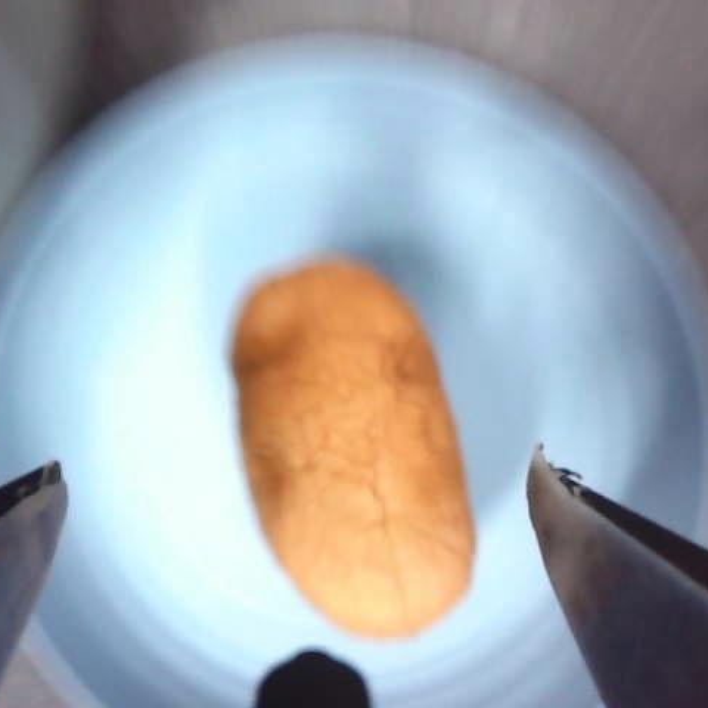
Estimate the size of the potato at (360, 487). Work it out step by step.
Actual size: about 9.2 cm
Opposite edges: (301, 266), (401, 636)
Size in the image = sqrt((401 - 301)^2 + (636 - 266)^2) = 383 px
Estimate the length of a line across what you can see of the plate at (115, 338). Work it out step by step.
Actual size: about 19.2 cm
Opposite edges: (342, 39), (342, 657)
Size in the image = 657 - 39 = 618 px
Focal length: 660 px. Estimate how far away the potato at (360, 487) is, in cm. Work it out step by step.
Distance from the camera = focal length * actual size / size in the image = 660 * 9.2 / 383 = 15.9 cm
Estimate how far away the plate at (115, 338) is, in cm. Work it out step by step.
Distance from the camera = focal length * actual size / size in the image = 660 * 19.2 / 618 = 20.5 cm
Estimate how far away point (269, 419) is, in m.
0.157
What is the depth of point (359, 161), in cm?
19.7
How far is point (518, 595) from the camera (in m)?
0.201
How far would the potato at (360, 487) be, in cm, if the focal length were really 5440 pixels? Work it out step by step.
Distance from the camera = focal length * actual size / size in the image = 5440 * 9.2 / 383 = 130.7 cm
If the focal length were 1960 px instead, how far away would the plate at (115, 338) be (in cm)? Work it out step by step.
Distance from the camera = focal length * actual size / size in the image = 1960 * 19.2 / 618 = 60.9 cm
